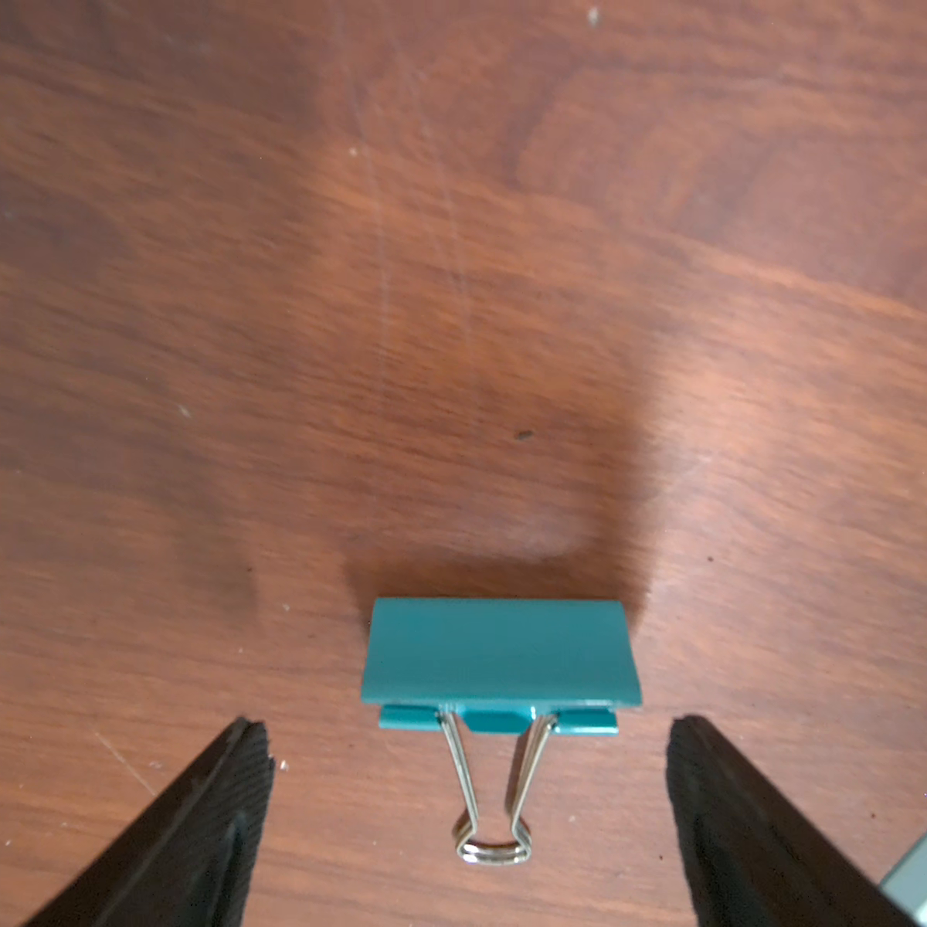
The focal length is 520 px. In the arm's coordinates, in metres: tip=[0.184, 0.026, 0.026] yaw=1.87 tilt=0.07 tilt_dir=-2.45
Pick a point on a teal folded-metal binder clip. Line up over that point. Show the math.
Teal folded-metal binder clip: pixel (513, 664)
Where the gripper would land: (477, 700)
Gap right in the picture ≈ 0.006 m
Gap up in the picture ≈ 0.014 m
Picture right, in the arm's axes = (cos(yaw), sin(yaw)) = (cos(1.87), sin(1.87)) = (-0.295, 0.956)
Picture up, in the arm's axes = (-sin(yaw), cos(yaw)) = (-0.956, -0.295)
Move = gap right × picture right + gap up × picture up = 0.006 × (-0.295, 0.956) + 0.014 × (-0.956, -0.295) = (-0.015, 0.002) m
Target = tip + move = (0.184, 0.026) + (-0.015, 0.002) = (0.169, 0.028) m
Length of the move = √((-0.015)² + 0.002²) = 0.015 m
Lined up before moving (within 0.02 m)? 0.015 < 0.02, so yes
